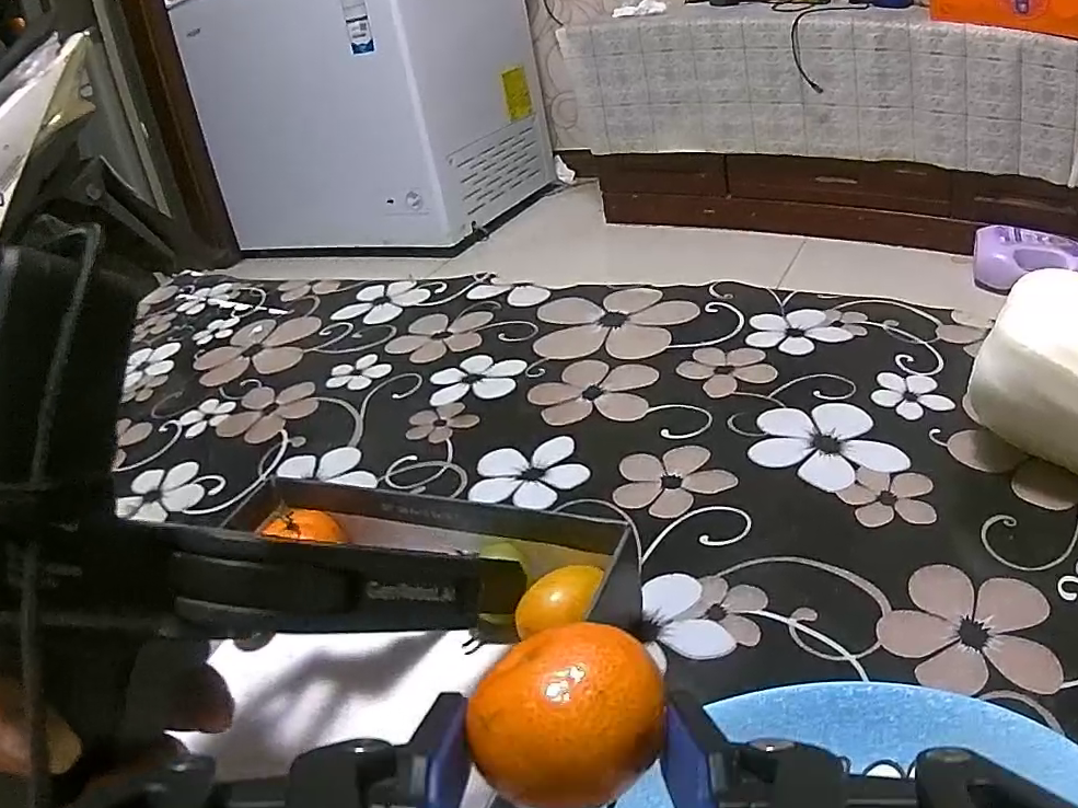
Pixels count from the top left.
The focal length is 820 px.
> How much is the width of the orange @ (568, 716)? Reply in plain English.
Around 34 mm across.
> i need the depth for the orange @ (568, 716)
Reply in plain English.
Looks like 125 mm.
